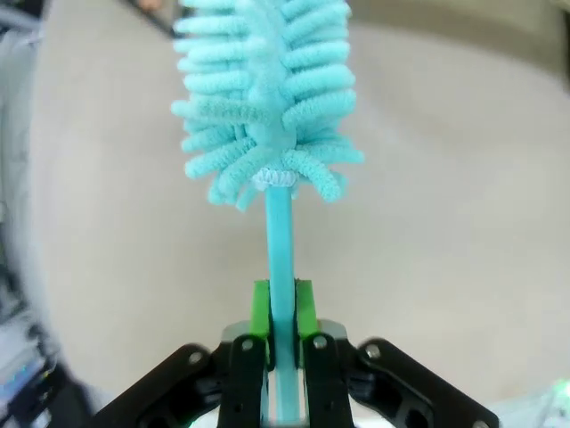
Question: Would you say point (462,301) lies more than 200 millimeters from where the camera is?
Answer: Yes.

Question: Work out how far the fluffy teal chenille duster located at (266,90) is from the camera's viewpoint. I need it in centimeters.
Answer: 10.4 centimeters.

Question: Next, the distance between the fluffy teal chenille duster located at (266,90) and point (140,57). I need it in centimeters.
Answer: 22.4 centimeters.

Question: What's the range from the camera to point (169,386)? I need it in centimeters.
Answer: 8.6 centimeters.

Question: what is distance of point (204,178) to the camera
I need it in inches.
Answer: 10.9 inches.

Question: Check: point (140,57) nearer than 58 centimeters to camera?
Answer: Yes.

